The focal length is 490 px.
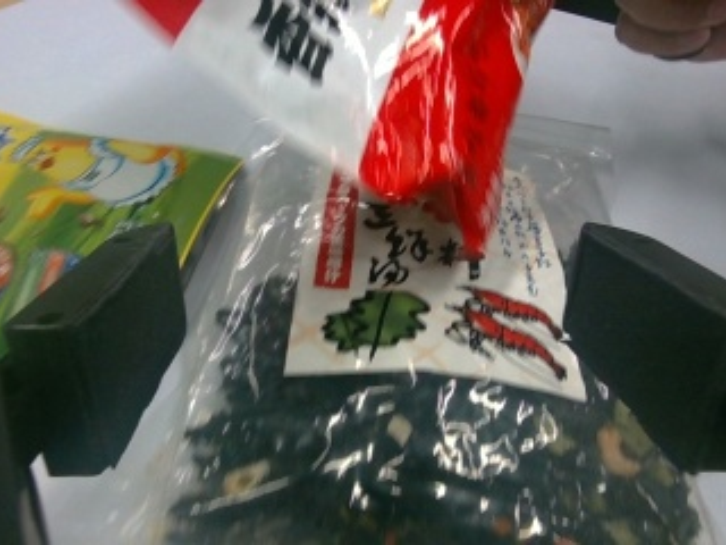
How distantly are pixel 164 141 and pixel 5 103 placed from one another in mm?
104

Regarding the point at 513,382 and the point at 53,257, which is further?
the point at 53,257

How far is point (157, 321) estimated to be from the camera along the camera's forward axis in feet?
0.283

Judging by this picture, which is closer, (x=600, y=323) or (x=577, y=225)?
(x=600, y=323)

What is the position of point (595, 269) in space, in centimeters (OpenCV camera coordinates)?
(4.2, -0.1, 9.1)

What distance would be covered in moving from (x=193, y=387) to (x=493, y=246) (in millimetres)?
125

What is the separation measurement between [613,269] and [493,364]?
77 millimetres

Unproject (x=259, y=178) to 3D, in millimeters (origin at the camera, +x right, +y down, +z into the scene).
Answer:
(-54, -49, 257)

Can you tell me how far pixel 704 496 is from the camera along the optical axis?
17.0 centimetres

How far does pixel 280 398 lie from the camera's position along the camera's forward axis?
0.150m

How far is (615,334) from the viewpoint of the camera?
0.087 m

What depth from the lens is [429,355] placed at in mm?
156

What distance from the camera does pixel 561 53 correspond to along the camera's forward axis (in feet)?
1.271

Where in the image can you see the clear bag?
(432, 453)

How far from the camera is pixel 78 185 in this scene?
21.0cm

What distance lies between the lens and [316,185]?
216 mm

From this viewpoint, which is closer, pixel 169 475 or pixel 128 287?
pixel 128 287

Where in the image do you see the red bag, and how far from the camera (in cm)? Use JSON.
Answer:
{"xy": [443, 103], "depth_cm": 14.6}

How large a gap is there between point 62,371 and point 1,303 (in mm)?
140
